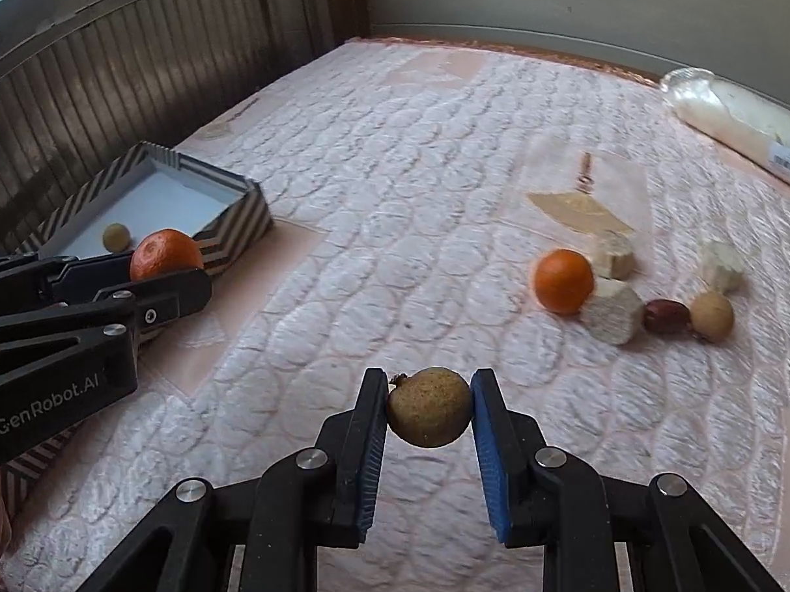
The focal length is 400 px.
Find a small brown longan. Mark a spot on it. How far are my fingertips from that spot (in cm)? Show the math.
Where the fingertips would meet: pixel (423, 391), depth ≈ 12.9 cm
Small brown longan: pixel (431, 407), depth ≈ 10.7 cm
Ahead = object depth − fingertip depth = 10.7 − 12.9 = -2.2 cm
Right of the fingertips ≈ 0.2 cm
Down from the fingertips ≈ -0.2 cm
Distance = √(ahead² + right² + down²) = √((-2.2)² + 0.2² + (-0.2)²) = 2.2 cm
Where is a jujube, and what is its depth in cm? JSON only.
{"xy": [665, 315], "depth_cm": 17.7}
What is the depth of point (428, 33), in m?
0.710
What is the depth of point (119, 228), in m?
0.254
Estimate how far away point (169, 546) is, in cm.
5.2
